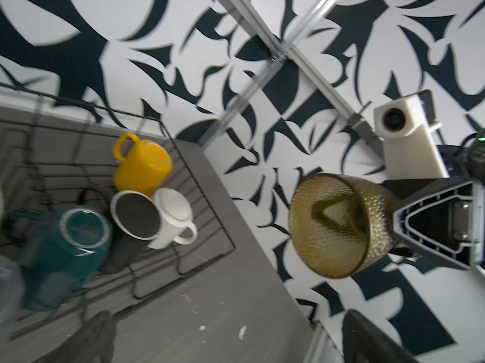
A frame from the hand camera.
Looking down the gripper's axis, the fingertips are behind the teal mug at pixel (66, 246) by 11.7 centimetres.
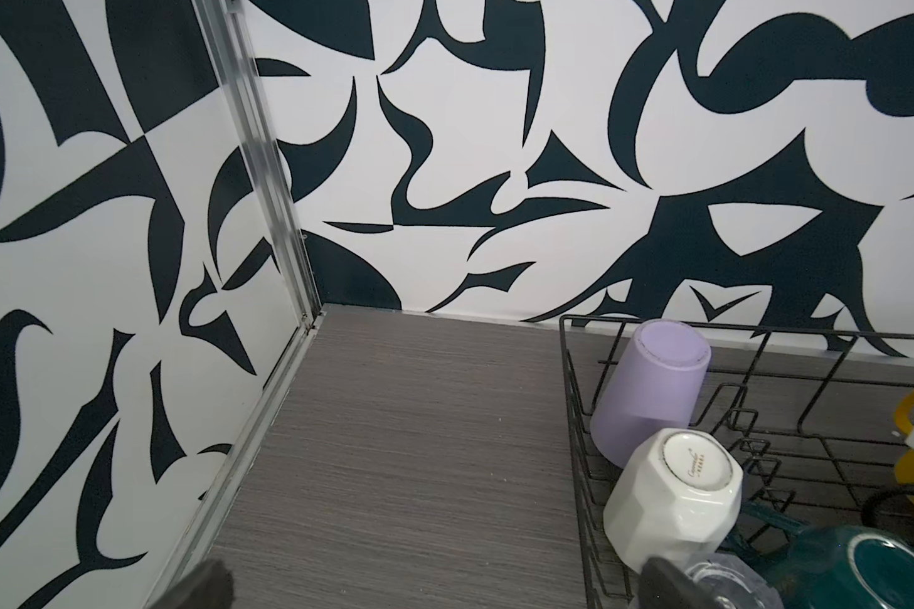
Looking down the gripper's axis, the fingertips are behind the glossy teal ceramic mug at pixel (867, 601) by 8.7 centimetres.
